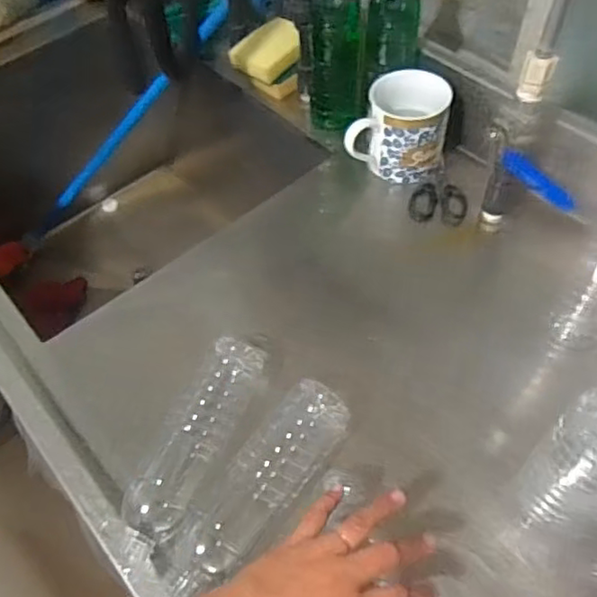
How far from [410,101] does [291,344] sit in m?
0.310

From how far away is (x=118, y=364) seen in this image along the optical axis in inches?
24.27

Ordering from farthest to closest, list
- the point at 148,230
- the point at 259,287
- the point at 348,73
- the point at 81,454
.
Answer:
1. the point at 148,230
2. the point at 348,73
3. the point at 259,287
4. the point at 81,454

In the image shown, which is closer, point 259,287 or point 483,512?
point 483,512

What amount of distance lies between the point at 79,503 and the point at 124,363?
0.460ft

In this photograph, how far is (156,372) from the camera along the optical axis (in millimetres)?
615

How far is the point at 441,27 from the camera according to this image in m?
0.879

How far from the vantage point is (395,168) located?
2.436ft

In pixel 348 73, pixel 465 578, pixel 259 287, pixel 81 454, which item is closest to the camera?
pixel 465 578

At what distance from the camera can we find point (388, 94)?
0.712 metres

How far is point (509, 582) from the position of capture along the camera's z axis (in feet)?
1.646

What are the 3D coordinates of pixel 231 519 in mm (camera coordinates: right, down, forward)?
(-57, 187, 526)

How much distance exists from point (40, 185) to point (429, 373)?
912 millimetres

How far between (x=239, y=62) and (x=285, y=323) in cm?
39.0

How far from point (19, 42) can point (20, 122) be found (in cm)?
15.6

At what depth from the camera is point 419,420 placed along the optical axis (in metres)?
0.598

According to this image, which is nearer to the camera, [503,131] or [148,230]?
[503,131]

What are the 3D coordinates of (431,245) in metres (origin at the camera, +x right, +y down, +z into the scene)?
(0.162, -0.065, 0.771)

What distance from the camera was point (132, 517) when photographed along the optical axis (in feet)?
1.647

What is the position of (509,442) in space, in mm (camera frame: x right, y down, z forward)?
(198, 136, 598)

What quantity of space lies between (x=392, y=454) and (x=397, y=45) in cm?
45.8

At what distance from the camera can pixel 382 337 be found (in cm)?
67.5

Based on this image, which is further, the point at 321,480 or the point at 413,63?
the point at 413,63
